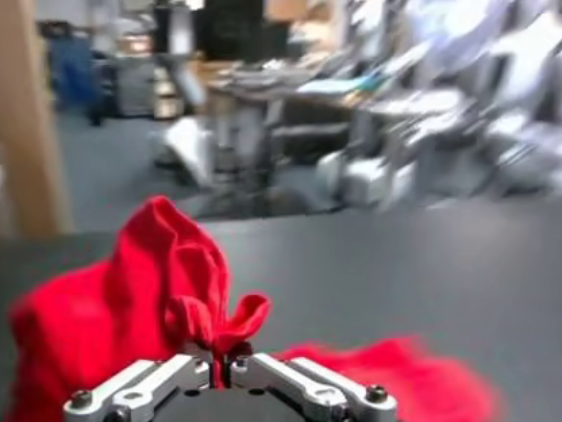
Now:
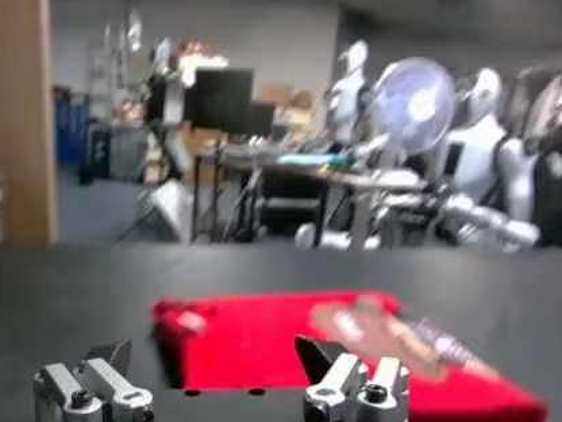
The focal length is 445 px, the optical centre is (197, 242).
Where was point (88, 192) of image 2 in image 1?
[99, 134]
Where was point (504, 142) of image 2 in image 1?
[560, 49]
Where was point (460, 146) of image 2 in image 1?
[507, 57]
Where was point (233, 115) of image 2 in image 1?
[245, 38]
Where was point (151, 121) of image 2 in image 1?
[159, 53]
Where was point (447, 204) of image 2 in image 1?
[489, 130]
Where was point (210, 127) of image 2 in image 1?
[222, 58]
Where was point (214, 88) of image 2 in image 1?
[223, 9]
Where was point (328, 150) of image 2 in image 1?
[353, 72]
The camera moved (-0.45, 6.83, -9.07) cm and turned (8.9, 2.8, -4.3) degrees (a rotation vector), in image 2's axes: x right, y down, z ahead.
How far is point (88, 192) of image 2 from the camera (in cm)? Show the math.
Same point in image 1: (99, 134)
Lens distortion: small
Corrected for the turn = (99, 134) rotated by (-8.9, -2.8, 4.3) degrees = (85, 197)
Disparity in y = 197 - 192 = 5 px, too small to triangulate
Depth by eye ~ 531.1 cm
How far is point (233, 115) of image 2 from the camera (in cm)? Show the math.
Same point in image 1: (245, 38)
Lens distortion: small
Corrected for the turn = (245, 38) rotated by (-8.9, -2.8, 4.3) degrees = (233, 120)
Disparity in y = 120 - 115 = 5 px, too small to triangulate
Depth by eye ~ 229.4 cm
